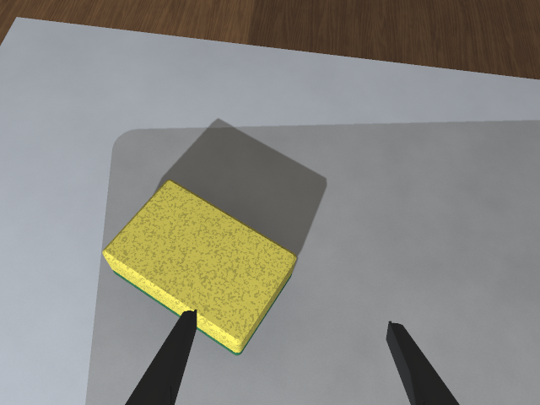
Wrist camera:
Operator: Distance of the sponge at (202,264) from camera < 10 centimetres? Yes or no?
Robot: No.
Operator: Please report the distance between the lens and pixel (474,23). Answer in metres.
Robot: 1.342 metres.
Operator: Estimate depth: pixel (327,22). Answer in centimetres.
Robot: 130.2 centimetres.
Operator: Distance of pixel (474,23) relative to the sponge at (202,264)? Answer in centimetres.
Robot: 138.1 centimetres.
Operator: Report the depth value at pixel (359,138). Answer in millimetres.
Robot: 333 millimetres.
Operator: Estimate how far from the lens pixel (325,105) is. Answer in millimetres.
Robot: 347 millimetres.
